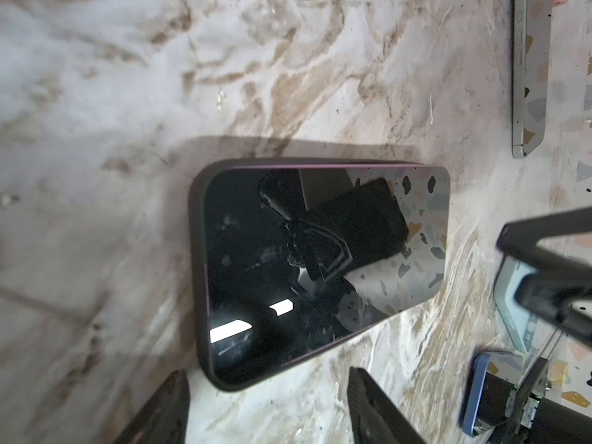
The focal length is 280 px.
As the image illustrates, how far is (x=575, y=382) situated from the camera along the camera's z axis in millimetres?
614

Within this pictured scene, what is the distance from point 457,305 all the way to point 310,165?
199 mm

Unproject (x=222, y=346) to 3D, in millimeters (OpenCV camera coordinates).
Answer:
(-24, 38, 89)

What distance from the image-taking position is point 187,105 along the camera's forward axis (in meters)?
0.087

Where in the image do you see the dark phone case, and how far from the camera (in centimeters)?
(198,267), 8.6 centimeters

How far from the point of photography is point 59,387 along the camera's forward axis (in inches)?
2.76

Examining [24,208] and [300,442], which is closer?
[24,208]

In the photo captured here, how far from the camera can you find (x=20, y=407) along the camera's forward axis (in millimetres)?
65

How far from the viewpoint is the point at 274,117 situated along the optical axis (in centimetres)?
10.9

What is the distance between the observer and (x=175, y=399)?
0.256 ft

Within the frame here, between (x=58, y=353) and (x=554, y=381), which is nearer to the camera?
(x=58, y=353)

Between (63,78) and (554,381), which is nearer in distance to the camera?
(63,78)

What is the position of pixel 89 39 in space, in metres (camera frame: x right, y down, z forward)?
(-0.054, -0.044, 0.069)

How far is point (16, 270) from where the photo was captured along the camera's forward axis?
2.47 inches

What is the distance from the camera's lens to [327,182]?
113 millimetres

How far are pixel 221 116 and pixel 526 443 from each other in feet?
1.677

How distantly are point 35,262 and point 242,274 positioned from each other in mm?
55

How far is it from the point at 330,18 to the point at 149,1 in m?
0.076
